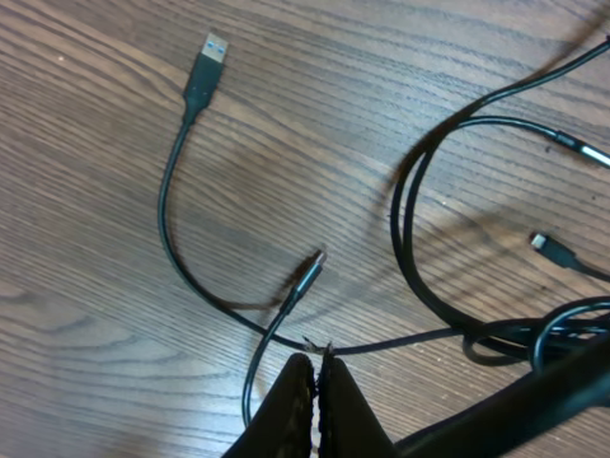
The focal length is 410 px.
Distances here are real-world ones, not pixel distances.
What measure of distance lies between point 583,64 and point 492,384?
21.0cm

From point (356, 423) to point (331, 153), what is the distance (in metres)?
0.20

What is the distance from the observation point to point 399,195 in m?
0.25

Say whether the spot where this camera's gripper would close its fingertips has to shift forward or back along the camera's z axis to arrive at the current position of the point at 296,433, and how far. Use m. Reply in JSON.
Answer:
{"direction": "back", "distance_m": 0.028}

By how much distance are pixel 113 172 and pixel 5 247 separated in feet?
0.28

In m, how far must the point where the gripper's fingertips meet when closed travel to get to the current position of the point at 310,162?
0.17

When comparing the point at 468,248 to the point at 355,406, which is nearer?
the point at 355,406

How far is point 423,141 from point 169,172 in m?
0.15

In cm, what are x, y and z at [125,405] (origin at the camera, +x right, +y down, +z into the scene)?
(-12.1, 11.8, 28.1)

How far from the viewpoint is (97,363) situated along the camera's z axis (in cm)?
27.4

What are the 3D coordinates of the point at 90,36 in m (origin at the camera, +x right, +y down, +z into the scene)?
(-0.117, -0.106, 0.229)

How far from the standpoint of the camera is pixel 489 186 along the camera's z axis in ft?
0.81

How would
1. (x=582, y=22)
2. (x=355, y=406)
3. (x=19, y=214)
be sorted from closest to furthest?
(x=355, y=406) → (x=582, y=22) → (x=19, y=214)

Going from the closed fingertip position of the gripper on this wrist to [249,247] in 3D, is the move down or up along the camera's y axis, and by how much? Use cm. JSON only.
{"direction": "up", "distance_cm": 2.3}

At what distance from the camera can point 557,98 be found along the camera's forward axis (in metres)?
0.23

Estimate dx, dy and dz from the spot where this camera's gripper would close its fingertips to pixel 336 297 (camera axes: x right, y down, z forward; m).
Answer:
(0.017, 0.009, 0.167)

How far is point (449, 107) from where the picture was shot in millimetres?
236

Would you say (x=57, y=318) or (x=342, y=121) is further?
(x=57, y=318)

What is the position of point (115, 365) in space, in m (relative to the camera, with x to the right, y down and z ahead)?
(-0.124, 0.090, 0.274)

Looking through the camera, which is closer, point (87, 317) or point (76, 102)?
point (76, 102)

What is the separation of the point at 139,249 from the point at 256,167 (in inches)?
3.48

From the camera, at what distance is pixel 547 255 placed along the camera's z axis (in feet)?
0.83

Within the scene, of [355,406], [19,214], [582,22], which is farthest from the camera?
[19,214]

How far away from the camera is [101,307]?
0.27 m

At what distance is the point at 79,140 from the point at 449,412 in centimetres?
29.4

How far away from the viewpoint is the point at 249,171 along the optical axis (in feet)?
0.80

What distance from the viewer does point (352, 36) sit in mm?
228
